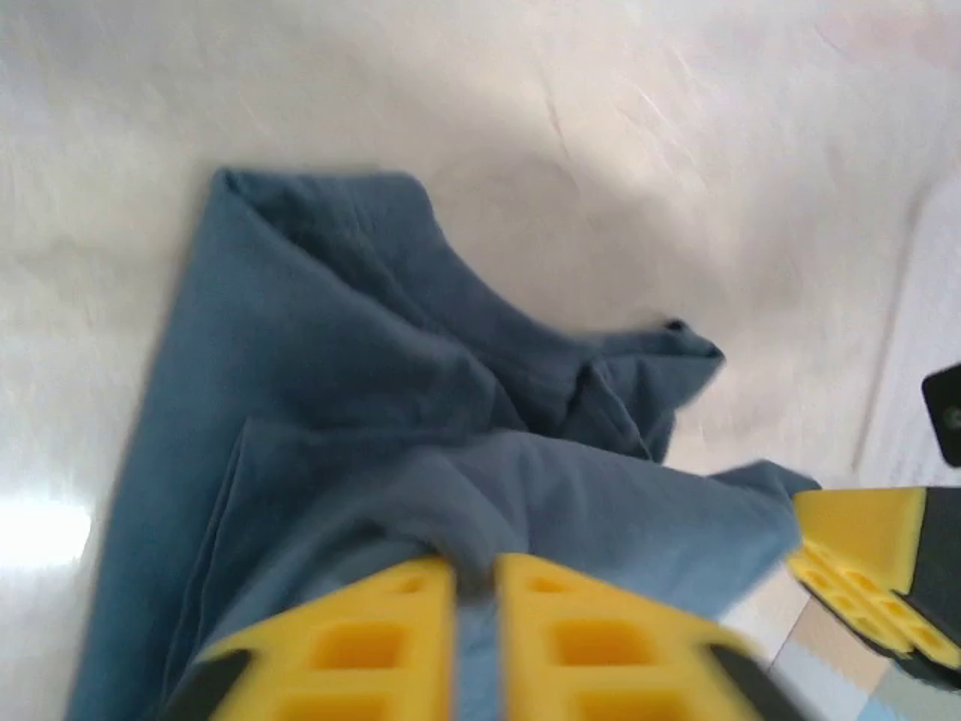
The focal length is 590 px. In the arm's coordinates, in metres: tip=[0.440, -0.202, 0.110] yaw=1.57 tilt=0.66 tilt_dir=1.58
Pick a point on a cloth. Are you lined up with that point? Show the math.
Cloth: pixel (346, 392)
Where the gripper would land if lowered straight down: (277, 393)
Error right in the image ≈ 0.018 m
Error up in the image ≈ -0.005 m
Image right, in the arm's axes = (cos(yaw), sin(yaw)) = (cos(1.57), sin(1.57)) = (0.001, 1.000)
Image up, in the arm's axes = (-sin(yaw), cos(yaw)) = (-1.000, 0.001)
Move = error right × image right + error up × image up = 0.018 × (0.001, 1.000) + (-0.005) × (-1.000, 0.001) = (0.005, 0.018) m
Target = tip + move = (0.440, -0.202) + (0.005, 0.018) = (0.445, -0.184) m
Length of the move = √(0.005² + 0.018²) = 0.019 m
Lined up (within 0.02 m)? 0.019 < 0.02, so yes
